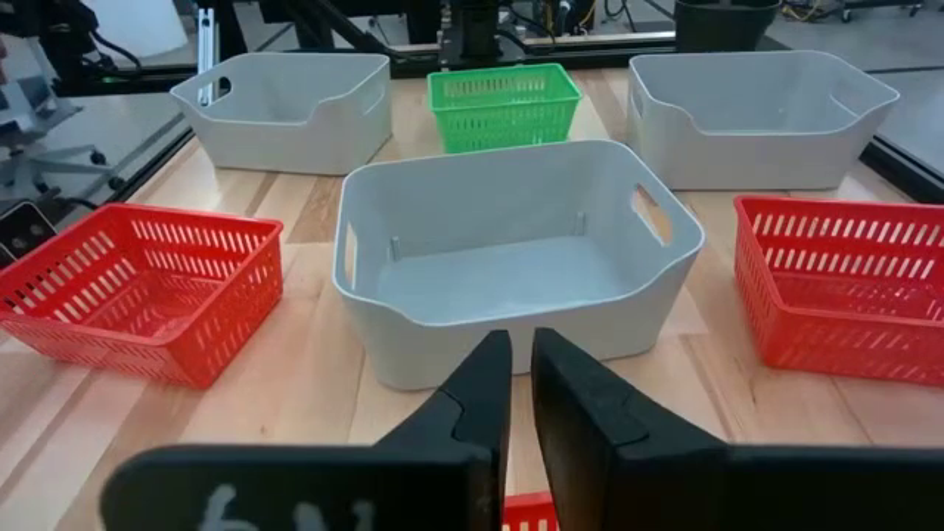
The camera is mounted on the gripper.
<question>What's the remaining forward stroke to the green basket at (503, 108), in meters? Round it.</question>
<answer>The green basket at (503, 108) is 0.42 m ahead.</answer>
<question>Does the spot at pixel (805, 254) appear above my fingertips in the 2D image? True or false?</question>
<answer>True.</answer>
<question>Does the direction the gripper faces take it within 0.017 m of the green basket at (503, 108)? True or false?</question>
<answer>False</answer>
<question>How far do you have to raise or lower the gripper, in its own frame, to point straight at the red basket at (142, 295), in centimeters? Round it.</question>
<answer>The up/down move of the end effector in its own frame that lines it up with the red basket at (142, 295) is 9 cm down.</answer>
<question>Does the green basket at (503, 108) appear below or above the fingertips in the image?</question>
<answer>The green basket at (503, 108) appears above the fingertips in the image.</answer>
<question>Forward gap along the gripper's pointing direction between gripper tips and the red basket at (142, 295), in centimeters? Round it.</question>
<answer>23 cm forward.</answer>
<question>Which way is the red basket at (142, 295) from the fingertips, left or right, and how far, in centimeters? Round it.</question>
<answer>For the red basket at (142, 295): 26 cm to the left.</answer>
